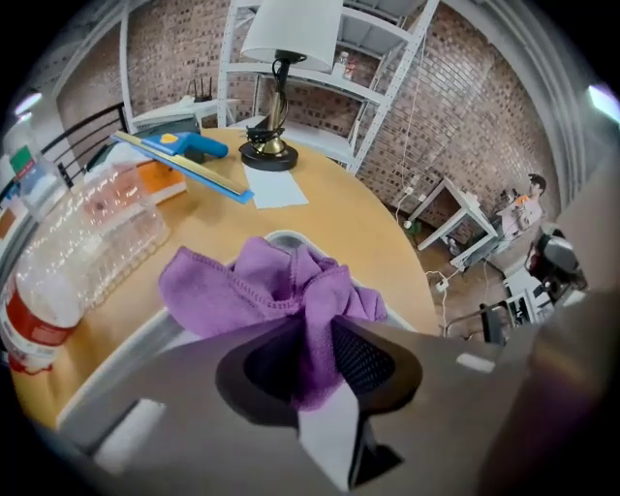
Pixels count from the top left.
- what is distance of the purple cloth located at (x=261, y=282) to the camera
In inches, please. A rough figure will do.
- Approximately 4 in
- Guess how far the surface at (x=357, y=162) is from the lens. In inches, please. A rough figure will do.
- Approximately 34 in
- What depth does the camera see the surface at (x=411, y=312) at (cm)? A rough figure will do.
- Approximately 18 cm
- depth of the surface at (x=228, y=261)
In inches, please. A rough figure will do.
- Approximately 6 in
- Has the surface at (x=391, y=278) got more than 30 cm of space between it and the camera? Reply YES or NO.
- NO
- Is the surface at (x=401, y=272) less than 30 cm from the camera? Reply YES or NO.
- YES
